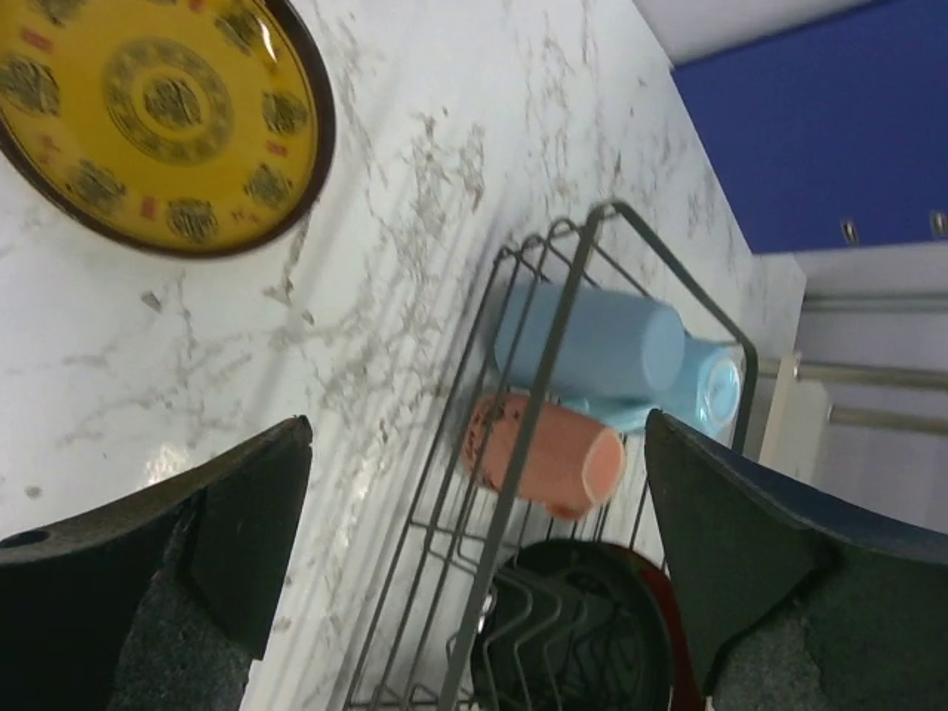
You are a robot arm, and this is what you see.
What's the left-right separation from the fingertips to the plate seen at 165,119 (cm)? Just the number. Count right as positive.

-14.4

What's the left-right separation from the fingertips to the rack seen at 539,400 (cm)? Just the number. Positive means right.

3.1

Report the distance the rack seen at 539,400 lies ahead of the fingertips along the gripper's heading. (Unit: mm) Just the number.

88

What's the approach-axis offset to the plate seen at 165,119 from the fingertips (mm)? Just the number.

172

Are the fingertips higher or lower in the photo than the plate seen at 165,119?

lower

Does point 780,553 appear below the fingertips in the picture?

yes

